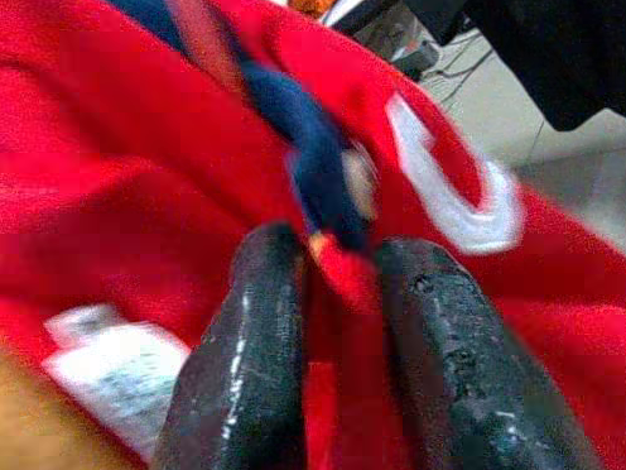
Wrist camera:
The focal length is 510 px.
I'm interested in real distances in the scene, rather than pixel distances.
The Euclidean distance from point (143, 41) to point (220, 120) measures 0.9 inches.
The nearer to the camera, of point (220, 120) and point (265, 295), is point (265, 295).
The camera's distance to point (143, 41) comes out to 4.1 inches.
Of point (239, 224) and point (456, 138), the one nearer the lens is point (239, 224).
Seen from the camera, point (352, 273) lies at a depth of 3.5 inches.
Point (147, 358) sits 3.6 inches from the camera.
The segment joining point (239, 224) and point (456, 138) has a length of 2.6 inches.
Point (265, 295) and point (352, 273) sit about 0.9 inches from each other.
